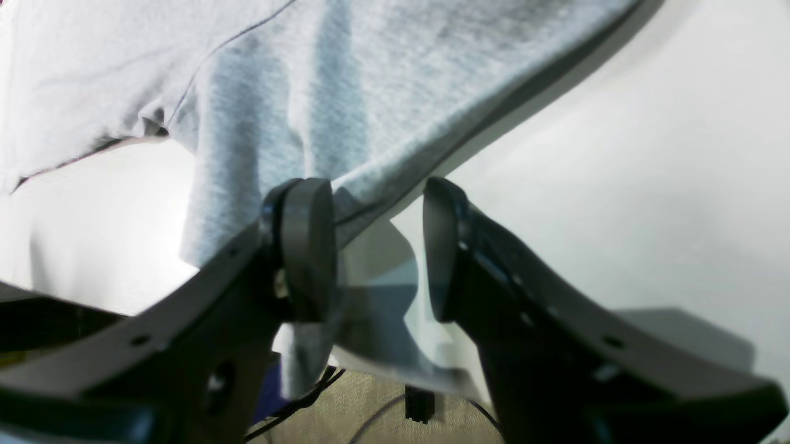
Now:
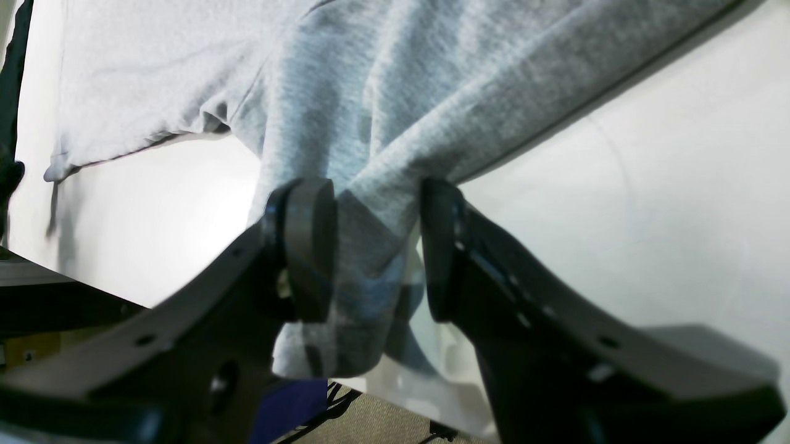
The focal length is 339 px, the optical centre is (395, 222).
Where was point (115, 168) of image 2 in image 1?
[61, 176]
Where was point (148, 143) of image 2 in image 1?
[91, 149]
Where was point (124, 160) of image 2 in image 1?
[69, 167]
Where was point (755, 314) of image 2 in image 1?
[580, 261]
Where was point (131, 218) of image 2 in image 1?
[80, 224]
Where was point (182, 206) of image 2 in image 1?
[129, 209]
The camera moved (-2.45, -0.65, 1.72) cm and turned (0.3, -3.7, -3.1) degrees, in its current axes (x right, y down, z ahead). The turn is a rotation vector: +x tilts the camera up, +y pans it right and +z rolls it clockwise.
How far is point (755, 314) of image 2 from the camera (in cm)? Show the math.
Same point in image 1: (580, 261)
Lens distortion: small
With the camera's turn undone = (580, 261) rotated by (-0.3, 3.7, 3.1) degrees = (607, 275)
Disparity in x = 607 - 755 = -148 px
Pixels from centre = 607 - 395 = 212 px
Depth = (focal length * move right - pixels from centre * move ahead) / disparity = (339 * (-2.45) - 212 * 1.72) / (-148) = (-830.55 - 364.64) / (-148) = -1195.19 / (-148) = 8.1 cm
